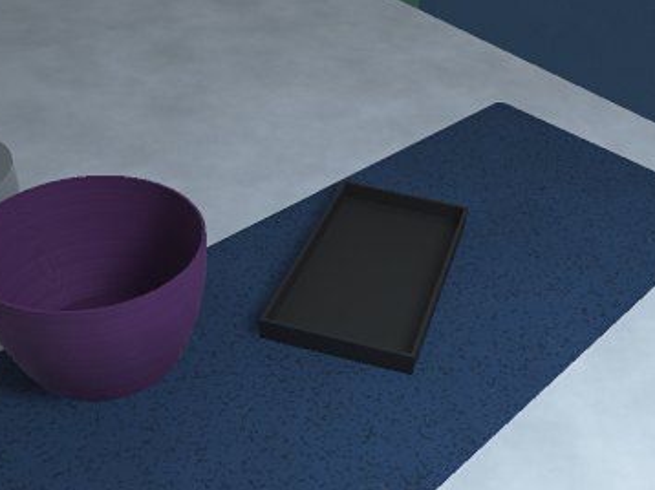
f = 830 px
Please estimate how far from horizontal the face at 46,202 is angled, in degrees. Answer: 87°
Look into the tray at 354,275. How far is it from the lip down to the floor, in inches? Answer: 0.5 inches
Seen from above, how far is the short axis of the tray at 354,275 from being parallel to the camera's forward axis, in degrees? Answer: 71°
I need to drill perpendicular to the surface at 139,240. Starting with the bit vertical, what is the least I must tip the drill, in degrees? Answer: 78°
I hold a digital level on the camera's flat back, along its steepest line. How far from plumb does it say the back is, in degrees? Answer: 37°
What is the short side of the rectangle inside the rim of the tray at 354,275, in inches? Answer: 3.7 inches
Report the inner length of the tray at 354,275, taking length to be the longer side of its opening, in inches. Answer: 6.5 inches
